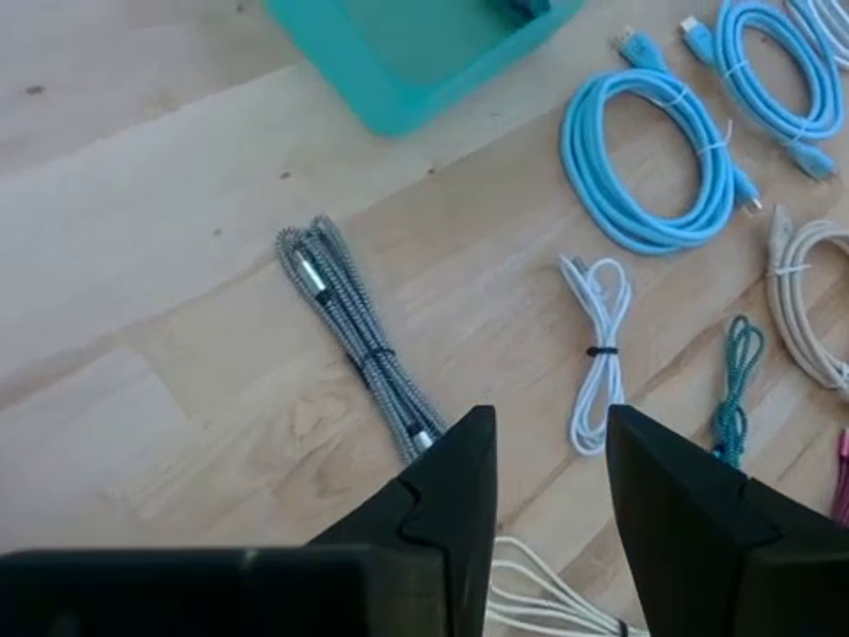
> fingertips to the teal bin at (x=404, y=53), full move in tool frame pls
left: 6.9 centimeters / up: 9.2 centimeters / forward: 29.6 centimeters
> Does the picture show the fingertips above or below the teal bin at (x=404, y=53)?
below
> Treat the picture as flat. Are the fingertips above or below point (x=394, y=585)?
above
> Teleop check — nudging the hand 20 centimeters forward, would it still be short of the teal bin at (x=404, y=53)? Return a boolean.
true
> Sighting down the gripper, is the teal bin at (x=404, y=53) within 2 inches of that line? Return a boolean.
false
